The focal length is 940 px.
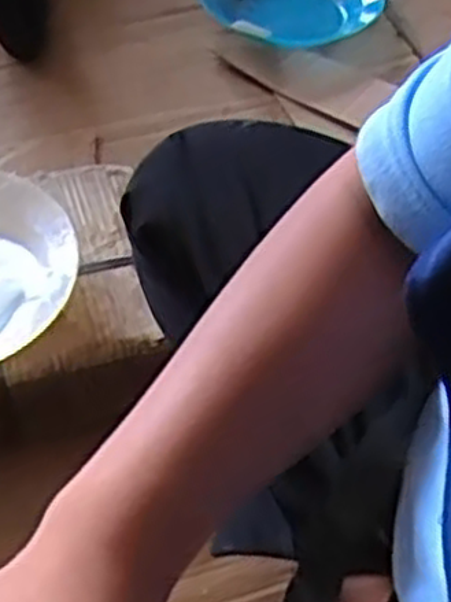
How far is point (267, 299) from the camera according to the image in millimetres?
405

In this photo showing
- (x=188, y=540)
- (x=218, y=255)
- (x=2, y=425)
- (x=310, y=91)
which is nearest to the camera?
(x=188, y=540)

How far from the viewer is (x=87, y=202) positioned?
0.811 meters

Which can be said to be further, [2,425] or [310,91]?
[310,91]

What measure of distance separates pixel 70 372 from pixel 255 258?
1.030 ft

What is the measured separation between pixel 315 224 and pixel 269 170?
21.1cm

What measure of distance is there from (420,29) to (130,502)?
82.2 cm

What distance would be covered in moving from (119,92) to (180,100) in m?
0.068

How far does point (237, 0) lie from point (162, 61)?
0.130m

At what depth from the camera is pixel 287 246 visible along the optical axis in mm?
420

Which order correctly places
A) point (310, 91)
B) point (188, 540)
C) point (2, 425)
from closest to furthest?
point (188, 540), point (2, 425), point (310, 91)

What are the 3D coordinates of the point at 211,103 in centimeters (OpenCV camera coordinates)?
(-1.5, -21.5, 101.2)

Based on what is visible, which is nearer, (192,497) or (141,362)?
(192,497)

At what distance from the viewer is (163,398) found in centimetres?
39.7

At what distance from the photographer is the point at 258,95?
3.351ft

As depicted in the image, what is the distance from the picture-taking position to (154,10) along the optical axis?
1.096 metres

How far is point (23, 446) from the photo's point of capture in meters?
0.707

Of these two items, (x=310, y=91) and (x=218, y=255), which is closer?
(x=218, y=255)

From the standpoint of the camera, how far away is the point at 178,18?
1.095m

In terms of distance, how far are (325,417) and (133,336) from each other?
34.8 centimetres

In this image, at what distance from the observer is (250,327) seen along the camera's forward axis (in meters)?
0.400

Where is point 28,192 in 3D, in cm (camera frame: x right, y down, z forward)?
(-16.6, -9.1, 78.0)

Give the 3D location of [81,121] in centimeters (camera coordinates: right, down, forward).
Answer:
(-15.3, -19.1, 98.4)
